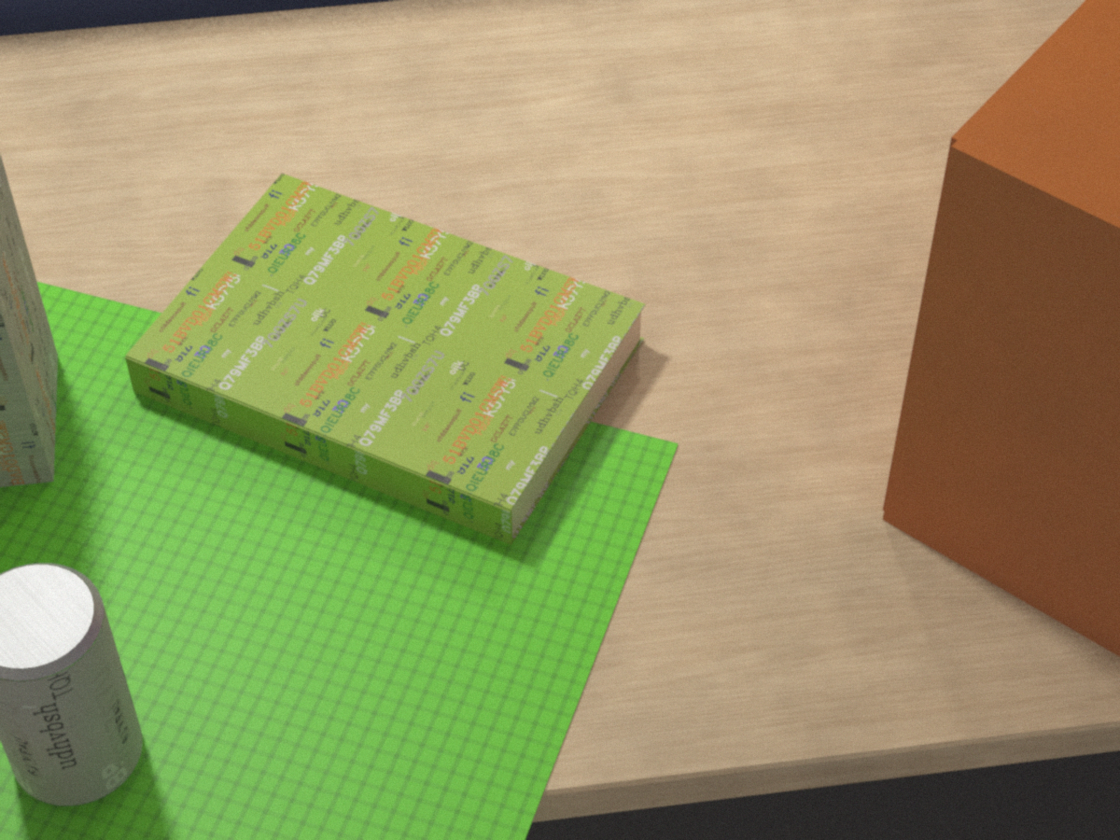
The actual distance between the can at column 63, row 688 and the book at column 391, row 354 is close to 12.3 inches.
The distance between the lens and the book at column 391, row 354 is 46.9 inches.
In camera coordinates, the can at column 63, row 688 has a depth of 37.8 inches.
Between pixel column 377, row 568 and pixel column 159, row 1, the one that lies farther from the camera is pixel column 159, row 1.
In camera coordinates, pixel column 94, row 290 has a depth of 50.0 inches.
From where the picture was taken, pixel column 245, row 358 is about 46.9 inches away.
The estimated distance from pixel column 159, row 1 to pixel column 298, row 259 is 12.4 inches.
